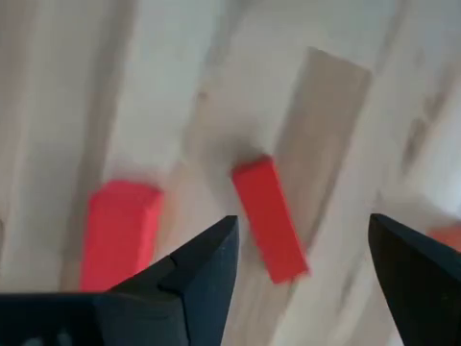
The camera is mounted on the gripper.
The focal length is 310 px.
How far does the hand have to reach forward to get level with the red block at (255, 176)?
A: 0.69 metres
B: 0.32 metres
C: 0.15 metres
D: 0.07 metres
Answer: D
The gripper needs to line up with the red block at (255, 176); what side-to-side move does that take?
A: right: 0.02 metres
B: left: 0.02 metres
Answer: B
